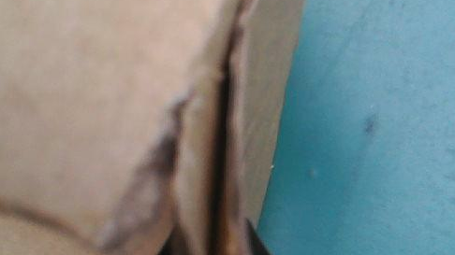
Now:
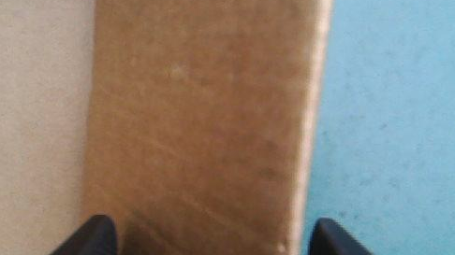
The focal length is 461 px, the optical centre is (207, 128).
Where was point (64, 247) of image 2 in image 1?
on the gripper
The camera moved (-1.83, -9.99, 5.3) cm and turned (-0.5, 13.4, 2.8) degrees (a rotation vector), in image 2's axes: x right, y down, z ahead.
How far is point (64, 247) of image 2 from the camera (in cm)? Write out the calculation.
Match in image 1: it moves with the camera, so can't triangulate
Depth ≈ 9.9 cm
